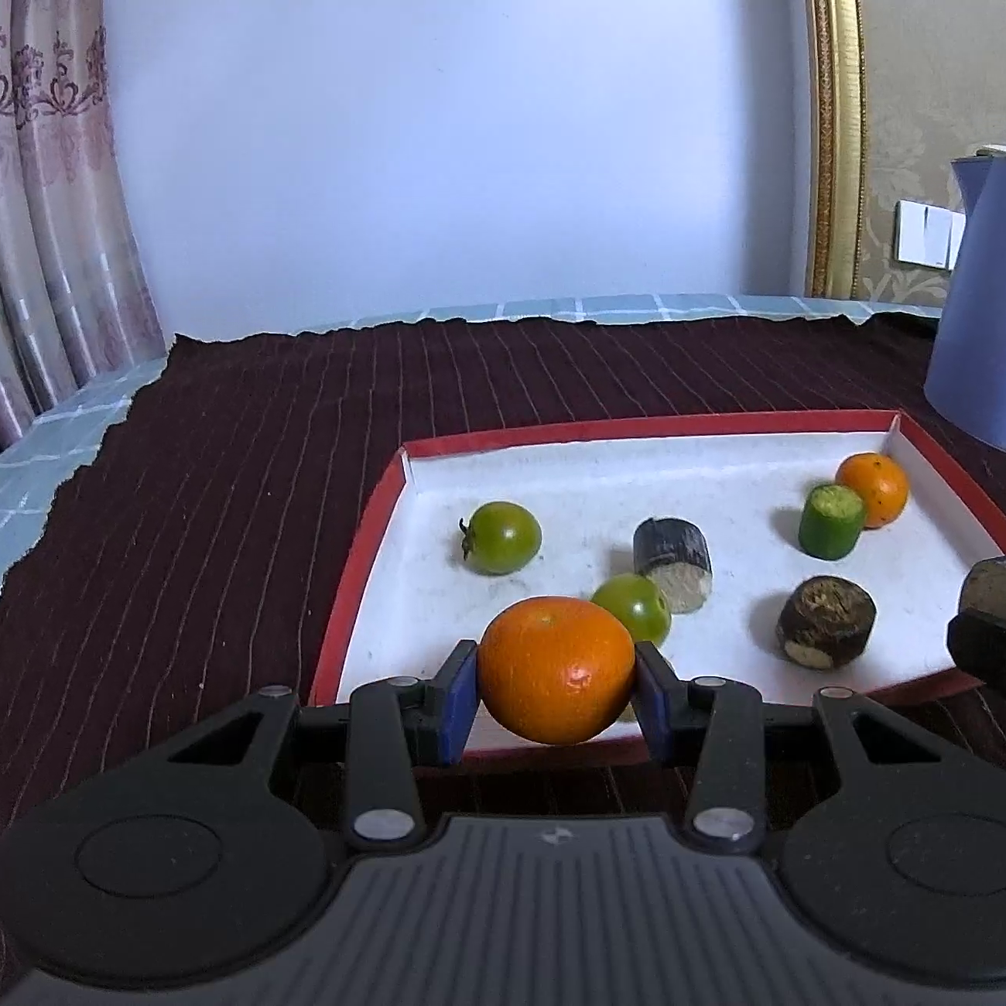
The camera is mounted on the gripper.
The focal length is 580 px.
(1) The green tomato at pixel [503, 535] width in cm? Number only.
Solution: 3.7
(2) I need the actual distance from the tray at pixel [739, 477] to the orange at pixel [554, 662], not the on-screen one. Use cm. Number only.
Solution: 23.5
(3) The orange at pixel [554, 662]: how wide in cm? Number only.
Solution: 3.7
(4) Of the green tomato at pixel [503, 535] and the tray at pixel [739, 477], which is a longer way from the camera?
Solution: tray
